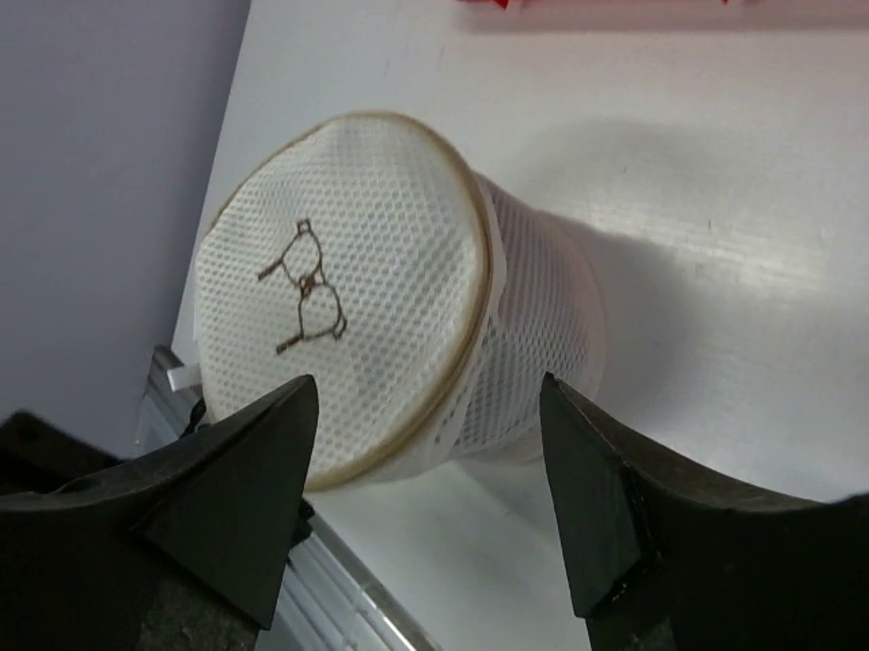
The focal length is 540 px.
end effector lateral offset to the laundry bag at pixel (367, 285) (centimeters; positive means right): -2.5
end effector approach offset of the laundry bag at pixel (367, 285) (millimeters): 61
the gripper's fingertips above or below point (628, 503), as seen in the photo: above
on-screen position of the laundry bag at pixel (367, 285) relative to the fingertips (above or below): above
